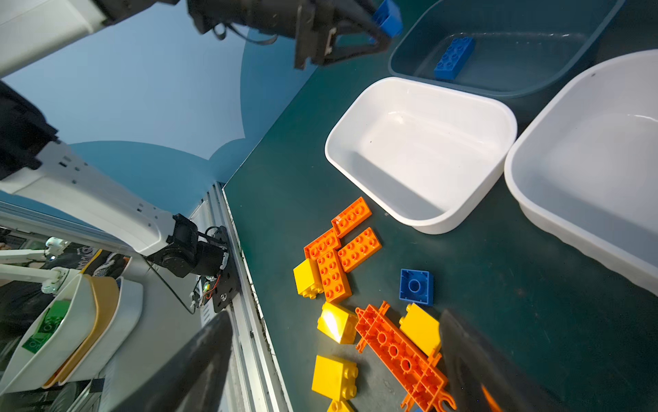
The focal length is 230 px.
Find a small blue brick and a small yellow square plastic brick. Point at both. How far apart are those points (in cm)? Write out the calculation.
Small blue brick: pixel (416, 281), depth ~ 25.9 cm
Small yellow square plastic brick: pixel (337, 372), depth ~ 25.7 cm
Difference in the image plane ~ 13.1 cm
Depth difference = 25.9 - 25.7 = 0.2 cm
Distance = sqrt(difference in the image plane**2 + depth difference**2) = sqrt(13.1**2 + 0.2**2) = 13.1 cm
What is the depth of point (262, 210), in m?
0.54
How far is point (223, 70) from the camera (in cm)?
61.7
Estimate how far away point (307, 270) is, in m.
0.35
